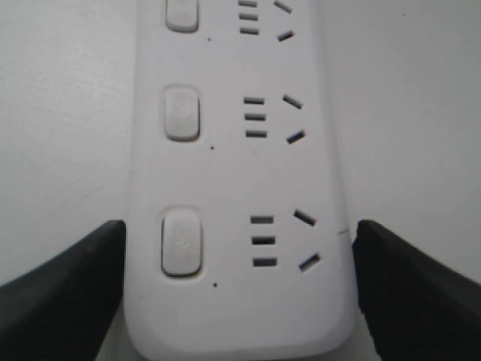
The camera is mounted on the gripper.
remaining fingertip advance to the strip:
1.3 cm
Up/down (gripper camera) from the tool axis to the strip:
Up
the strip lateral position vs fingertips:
0.1 cm left
